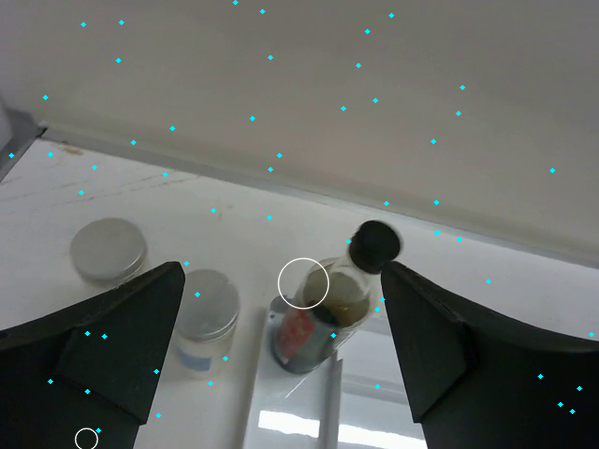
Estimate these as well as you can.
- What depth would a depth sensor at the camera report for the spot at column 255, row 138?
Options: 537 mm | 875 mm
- 537 mm
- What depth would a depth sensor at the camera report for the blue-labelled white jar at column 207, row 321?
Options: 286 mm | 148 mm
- 286 mm
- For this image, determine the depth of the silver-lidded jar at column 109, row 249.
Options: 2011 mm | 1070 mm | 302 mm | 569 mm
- 302 mm
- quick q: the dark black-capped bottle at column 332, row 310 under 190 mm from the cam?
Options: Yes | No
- No
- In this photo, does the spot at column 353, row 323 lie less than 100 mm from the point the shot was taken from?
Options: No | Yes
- No
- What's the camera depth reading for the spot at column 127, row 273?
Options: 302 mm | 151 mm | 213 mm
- 302 mm
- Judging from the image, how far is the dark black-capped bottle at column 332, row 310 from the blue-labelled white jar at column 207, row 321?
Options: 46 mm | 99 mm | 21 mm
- 99 mm
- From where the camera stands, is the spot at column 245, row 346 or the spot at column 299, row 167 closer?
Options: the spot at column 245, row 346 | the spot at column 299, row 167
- the spot at column 245, row 346
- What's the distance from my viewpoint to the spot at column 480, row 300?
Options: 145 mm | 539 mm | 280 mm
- 539 mm
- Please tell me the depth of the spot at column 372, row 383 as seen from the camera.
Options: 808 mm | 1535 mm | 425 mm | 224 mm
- 425 mm
